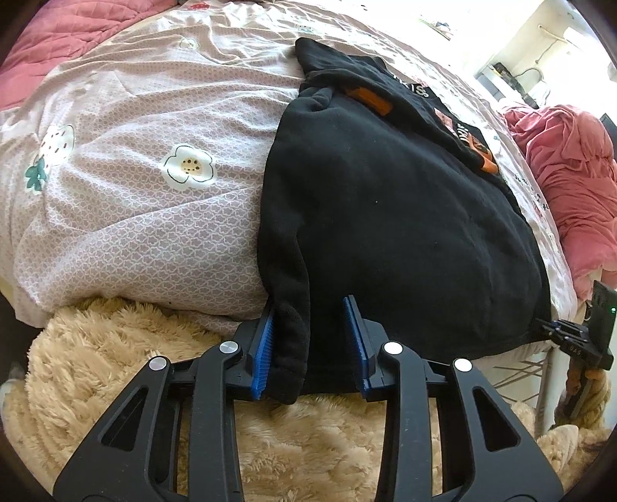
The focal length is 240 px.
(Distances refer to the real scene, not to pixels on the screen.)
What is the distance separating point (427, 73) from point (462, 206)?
0.582m

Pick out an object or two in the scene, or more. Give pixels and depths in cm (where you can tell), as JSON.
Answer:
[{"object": "black sweatshirt", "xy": [386, 216], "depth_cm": 13.9}, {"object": "pale floral duvet", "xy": [146, 201], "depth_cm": 9.7}, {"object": "fuzzy cream blanket", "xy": [115, 367]}]

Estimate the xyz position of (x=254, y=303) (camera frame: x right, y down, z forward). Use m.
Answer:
(-0.026, 0.027, 0.109)

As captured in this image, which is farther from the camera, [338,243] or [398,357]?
[338,243]

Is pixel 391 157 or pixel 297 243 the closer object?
pixel 297 243

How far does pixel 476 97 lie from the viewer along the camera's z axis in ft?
1.864

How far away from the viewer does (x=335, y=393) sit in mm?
109

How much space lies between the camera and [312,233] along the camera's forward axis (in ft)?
0.372

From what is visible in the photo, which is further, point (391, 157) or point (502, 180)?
point (502, 180)

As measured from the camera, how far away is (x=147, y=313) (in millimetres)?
91

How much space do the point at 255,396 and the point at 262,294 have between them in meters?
0.053

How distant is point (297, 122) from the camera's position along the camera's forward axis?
0.128 meters

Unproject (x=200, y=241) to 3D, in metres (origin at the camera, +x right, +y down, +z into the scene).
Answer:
(-0.048, -0.002, 0.100)

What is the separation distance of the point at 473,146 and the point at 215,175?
39.7cm

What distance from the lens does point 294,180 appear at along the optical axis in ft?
0.386

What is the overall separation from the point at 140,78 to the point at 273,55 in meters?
0.168

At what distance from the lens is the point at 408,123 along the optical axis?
0.750 ft

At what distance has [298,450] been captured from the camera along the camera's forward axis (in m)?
0.079
